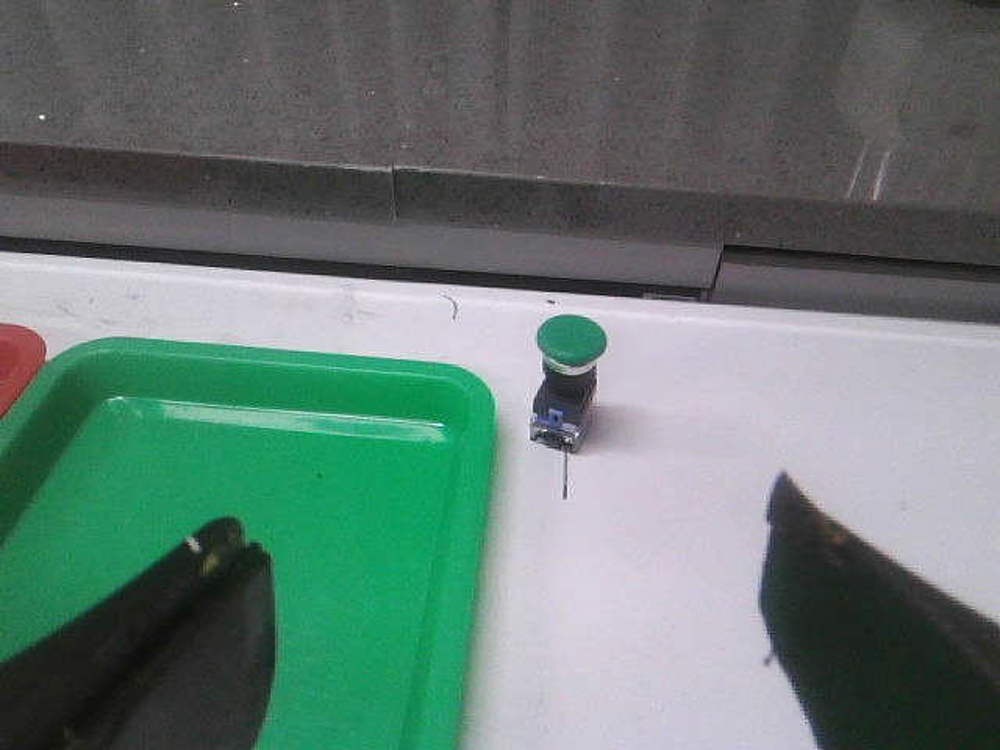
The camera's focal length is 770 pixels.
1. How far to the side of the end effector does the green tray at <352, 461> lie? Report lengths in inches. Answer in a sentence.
Laterally, the green tray at <352, 461> lies away from the gripper tips by 3.4 inches to the left.
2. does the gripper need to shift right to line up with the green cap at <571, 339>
Yes.
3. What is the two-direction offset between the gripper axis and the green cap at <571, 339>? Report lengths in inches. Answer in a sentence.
In the tool frame, pointing the fingers straight at the green cap at <571, 339> calls for a shift of 1.4 inches to the right and 2.5 inches down.
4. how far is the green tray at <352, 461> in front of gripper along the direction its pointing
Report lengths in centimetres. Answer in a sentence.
The approach depth from the fingertips to the green tray at <352, 461> is about 28.9 centimetres.
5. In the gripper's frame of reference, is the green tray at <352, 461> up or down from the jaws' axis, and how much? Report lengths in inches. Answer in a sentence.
The TCP, moving up or down in the gripper's own frame to center on the green tray at <352, 461>, needs to go 5.4 inches down.
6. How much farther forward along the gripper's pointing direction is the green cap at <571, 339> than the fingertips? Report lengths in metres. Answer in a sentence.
The forward offset of the green cap at <571, 339> from the gripper's fingertips along the gripper's pointing direction is 0.289 metres.
